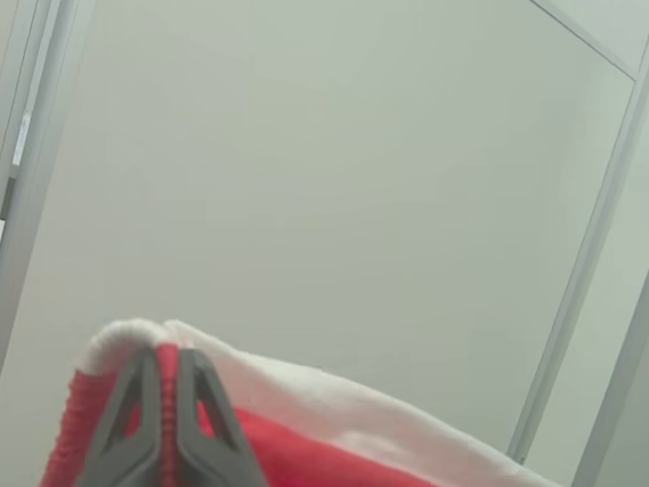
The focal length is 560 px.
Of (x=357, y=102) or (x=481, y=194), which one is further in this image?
(x=481, y=194)

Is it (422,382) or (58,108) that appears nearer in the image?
(58,108)

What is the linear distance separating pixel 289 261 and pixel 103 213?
0.27m

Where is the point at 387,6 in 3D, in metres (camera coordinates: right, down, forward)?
(0.078, -0.319, 0.831)

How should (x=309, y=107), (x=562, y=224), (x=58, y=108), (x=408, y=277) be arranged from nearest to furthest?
(x=58, y=108), (x=309, y=107), (x=408, y=277), (x=562, y=224)

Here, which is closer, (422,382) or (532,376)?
(422,382)

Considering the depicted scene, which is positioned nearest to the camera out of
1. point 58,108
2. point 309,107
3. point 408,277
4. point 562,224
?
point 58,108

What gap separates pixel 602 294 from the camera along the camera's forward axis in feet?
3.84

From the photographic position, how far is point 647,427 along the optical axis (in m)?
0.92

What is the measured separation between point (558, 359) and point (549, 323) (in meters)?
0.07

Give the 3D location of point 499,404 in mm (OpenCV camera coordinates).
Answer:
(301, 289, 1099)

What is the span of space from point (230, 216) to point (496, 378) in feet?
2.02

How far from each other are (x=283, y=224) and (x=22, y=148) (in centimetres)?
34.7

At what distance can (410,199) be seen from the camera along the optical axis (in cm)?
90.3

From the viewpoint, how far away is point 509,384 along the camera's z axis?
1.11 m

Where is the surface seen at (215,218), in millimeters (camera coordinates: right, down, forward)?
(-135, -32, 699)

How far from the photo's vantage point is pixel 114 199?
614 millimetres

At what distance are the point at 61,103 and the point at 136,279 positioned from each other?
21.5 cm

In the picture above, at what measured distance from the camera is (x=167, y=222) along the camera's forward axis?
0.66 m

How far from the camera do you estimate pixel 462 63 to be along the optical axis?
936mm

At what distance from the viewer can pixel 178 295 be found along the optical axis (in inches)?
26.62

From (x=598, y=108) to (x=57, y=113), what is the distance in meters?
0.96

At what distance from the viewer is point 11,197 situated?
1.785ft
